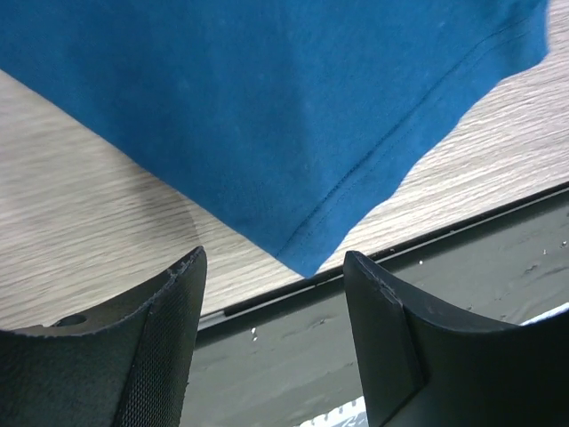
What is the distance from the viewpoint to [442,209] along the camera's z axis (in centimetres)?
19.7

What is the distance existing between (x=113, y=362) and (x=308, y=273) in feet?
0.41

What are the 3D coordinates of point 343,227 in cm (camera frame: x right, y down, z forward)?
(3.0, 0.6, 17.7)

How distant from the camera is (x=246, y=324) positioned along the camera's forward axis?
18.6 cm

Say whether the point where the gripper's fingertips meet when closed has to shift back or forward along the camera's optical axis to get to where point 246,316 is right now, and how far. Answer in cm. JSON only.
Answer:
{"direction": "forward", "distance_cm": 3.6}

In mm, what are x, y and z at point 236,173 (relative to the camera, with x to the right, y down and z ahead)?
(-20, -17, 146)

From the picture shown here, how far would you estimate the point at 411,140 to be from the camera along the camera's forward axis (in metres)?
0.17

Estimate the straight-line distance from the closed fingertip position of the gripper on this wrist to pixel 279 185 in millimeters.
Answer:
32

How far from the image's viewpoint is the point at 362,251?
0.629 ft

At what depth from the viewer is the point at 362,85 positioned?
146 mm

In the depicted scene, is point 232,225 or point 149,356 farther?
point 232,225

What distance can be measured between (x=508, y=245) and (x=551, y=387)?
0.730 ft

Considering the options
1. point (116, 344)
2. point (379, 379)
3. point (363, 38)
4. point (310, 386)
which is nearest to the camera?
point (116, 344)

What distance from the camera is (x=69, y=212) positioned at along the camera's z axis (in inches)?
5.16

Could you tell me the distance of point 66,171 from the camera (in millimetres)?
125

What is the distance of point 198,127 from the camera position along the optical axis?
0.437 feet

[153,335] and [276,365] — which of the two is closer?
[153,335]

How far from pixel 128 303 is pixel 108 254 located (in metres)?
0.07

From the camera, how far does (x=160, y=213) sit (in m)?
0.14

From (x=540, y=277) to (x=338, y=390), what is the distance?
175mm

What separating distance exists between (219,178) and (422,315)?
0.10 m

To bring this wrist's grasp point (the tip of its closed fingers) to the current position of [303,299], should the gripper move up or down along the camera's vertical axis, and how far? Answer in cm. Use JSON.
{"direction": "down", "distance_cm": 2.8}

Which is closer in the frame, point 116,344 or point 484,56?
point 116,344

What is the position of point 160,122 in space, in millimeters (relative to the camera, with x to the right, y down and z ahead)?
(-46, -34, 128)

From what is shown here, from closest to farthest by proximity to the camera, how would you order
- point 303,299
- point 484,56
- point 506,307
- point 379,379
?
point 379,379, point 484,56, point 303,299, point 506,307

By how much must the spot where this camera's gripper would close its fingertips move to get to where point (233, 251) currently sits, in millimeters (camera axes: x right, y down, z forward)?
(-21, -1, 14)
